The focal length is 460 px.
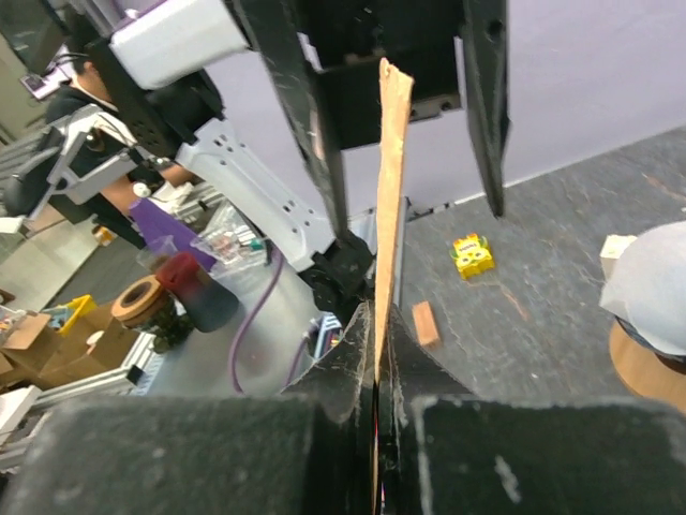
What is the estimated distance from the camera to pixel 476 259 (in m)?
0.62

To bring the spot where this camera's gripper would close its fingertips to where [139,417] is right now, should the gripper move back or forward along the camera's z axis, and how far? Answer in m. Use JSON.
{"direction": "back", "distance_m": 0.115}

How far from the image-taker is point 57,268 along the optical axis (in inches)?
178.20

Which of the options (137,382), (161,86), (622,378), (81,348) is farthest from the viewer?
(81,348)

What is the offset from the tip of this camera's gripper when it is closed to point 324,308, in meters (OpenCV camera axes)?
(-0.035, 0.049, 0.460)

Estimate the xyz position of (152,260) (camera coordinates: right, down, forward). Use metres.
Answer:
(-0.351, 0.005, 0.895)

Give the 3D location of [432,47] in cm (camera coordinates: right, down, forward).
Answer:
(4.5, -10.5, 22.9)

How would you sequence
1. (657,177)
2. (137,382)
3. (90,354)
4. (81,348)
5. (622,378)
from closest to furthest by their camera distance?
(622,378)
(657,177)
(137,382)
(90,354)
(81,348)

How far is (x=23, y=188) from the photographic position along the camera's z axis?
611 mm

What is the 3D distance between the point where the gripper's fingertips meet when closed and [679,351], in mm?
260

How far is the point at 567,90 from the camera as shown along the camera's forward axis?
707 millimetres

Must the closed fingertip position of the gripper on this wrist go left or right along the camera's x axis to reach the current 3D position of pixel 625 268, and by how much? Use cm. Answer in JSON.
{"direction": "right", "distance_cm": 18.0}

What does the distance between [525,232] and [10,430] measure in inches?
38.09

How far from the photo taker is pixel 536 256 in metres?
0.59

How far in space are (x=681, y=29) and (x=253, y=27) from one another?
2.339ft

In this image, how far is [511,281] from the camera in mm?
585

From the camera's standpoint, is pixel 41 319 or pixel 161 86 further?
pixel 41 319

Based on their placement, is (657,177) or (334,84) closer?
(334,84)

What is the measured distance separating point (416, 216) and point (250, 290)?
1.140ft

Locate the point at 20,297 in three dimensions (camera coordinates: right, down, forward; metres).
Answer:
(-2.786, 0.350, 4.263)

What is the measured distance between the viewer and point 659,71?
26.20 inches

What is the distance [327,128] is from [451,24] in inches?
3.08

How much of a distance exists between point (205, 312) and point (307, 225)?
14.79 inches

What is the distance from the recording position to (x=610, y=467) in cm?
2.9

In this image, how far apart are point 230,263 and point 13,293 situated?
4.20 metres

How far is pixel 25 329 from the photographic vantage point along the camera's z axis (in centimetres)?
268.4

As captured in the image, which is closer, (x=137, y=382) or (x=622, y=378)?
(x=622, y=378)
